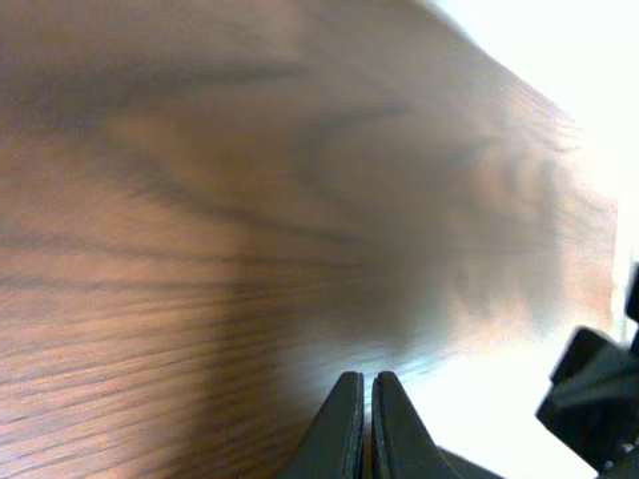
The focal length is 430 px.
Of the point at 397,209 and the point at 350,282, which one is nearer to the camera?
the point at 350,282

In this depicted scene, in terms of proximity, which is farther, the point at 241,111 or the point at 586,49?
the point at 586,49

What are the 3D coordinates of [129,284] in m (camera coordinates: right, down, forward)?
(-0.064, 0.015, 0.155)

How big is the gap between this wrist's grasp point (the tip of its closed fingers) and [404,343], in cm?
19.3

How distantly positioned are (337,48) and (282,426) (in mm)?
186

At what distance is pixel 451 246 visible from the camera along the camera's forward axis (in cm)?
31.3

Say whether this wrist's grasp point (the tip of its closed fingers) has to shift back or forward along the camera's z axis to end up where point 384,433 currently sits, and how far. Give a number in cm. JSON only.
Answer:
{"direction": "back", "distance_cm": 3.0}

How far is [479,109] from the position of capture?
0.326 metres

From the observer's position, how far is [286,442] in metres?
0.213

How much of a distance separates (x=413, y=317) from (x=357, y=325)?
58 mm

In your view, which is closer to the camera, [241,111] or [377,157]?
[241,111]

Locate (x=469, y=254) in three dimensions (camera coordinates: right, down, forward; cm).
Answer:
(11.9, 1.2, 33.4)

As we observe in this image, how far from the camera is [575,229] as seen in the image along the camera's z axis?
0.553 metres

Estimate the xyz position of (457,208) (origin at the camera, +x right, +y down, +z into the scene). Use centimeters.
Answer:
(10.3, -2.3, 31.3)

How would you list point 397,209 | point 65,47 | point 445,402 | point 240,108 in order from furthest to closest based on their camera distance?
1. point 445,402
2. point 397,209
3. point 240,108
4. point 65,47

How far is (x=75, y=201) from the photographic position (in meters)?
0.142

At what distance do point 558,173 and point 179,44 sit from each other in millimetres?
456

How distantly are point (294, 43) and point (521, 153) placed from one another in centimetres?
28.3

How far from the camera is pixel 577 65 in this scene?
38.2 centimetres

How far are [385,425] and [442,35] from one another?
11.01 inches

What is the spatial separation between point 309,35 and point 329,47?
1.3 cm

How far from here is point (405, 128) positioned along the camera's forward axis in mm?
260

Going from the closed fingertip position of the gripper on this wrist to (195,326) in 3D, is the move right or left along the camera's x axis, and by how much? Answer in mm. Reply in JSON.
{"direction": "left", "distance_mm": 57}

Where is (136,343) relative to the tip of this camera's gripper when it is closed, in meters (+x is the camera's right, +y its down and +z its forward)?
(-0.073, 0.003, 0.063)

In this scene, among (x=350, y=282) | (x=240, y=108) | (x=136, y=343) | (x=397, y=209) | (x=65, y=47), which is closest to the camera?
(x=65, y=47)

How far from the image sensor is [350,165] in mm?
227

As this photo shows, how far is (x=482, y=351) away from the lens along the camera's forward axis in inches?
14.48
